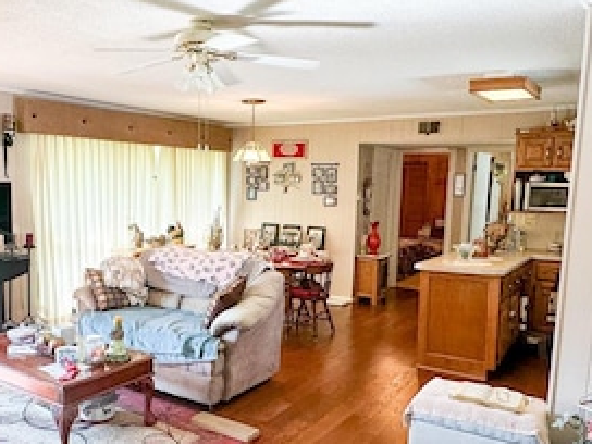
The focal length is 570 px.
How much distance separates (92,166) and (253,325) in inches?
126

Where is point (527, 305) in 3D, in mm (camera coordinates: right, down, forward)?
(2083, 805, 5574)

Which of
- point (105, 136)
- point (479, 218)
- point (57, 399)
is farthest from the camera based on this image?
point (479, 218)

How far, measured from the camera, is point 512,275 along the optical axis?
492cm

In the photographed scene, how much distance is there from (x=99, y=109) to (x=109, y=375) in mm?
3727

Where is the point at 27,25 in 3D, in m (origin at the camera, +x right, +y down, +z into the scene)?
(-1.51, -1.09, 3.03)

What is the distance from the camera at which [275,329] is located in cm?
427

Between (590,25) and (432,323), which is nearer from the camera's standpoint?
(590,25)

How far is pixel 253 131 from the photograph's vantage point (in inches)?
316

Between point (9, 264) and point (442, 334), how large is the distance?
12.1 ft

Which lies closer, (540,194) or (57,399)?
(57,399)

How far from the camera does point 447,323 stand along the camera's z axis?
4.69 metres

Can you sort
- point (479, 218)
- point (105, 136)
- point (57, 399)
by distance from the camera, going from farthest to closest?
1. point (479, 218)
2. point (105, 136)
3. point (57, 399)

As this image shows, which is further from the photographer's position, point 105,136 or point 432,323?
point 105,136

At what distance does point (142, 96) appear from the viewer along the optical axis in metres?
5.70

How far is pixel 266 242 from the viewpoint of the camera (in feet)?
25.5

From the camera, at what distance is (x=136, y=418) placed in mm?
3425

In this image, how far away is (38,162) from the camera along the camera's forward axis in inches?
210

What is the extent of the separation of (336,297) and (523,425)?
481 cm

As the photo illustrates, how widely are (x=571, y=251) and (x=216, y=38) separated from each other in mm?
2067

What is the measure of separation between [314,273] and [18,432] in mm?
3417

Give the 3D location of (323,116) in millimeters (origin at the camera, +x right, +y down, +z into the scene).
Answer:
(267, -1268, 7182)

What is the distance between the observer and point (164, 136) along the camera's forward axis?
677 centimetres
